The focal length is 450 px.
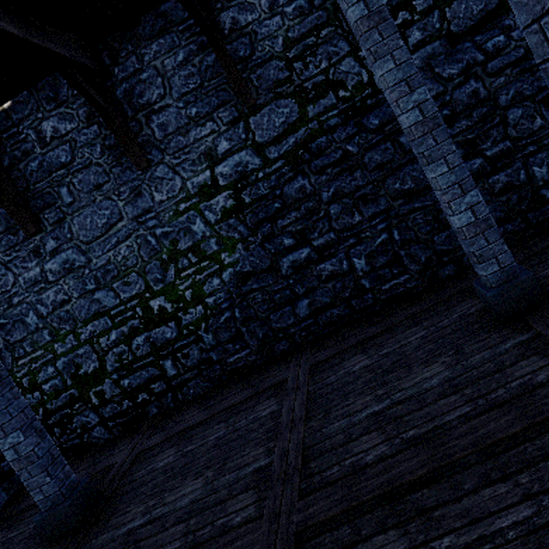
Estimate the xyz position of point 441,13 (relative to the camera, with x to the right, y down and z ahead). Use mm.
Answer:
(2592, -4060, 6466)

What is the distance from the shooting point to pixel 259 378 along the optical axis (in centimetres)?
749

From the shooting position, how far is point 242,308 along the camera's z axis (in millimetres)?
7891

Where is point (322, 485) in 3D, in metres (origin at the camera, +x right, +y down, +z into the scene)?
(0.44, 1.85, 4.19)

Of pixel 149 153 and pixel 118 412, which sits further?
pixel 118 412

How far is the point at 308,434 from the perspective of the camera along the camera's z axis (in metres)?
5.09

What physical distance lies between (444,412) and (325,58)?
17.9 ft

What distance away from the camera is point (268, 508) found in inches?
167

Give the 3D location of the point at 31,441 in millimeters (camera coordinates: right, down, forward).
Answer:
(-3000, 2037, 6021)

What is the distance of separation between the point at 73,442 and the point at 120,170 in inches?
203

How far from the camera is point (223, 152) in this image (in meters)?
7.36

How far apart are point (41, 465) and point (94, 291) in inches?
119

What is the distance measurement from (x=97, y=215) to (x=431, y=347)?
230 inches

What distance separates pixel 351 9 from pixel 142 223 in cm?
497

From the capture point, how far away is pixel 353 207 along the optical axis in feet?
23.2

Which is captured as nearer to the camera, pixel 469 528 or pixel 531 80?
pixel 469 528

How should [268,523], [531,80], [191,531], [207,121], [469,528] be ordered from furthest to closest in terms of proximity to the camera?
[207,121] > [531,80] > [191,531] > [268,523] > [469,528]

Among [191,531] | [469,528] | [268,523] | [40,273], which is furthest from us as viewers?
[40,273]

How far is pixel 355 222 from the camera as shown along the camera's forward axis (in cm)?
710

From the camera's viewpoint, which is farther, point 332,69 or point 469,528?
point 332,69

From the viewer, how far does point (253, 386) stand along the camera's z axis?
7.18m

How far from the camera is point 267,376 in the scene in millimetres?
7340

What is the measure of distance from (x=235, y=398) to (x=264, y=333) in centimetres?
120
